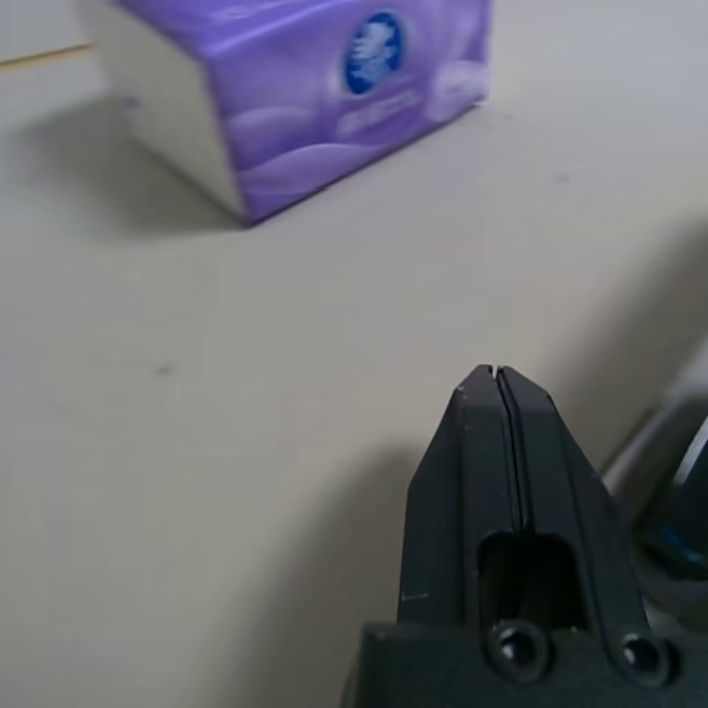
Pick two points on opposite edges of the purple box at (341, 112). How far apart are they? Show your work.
True size ~ 13.4 cm
Edges: (126, 112), (465, 112)
Size in pixels = 465 - 126 = 339 px
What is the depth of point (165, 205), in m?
0.22
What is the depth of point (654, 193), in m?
0.21
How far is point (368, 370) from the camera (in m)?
0.17
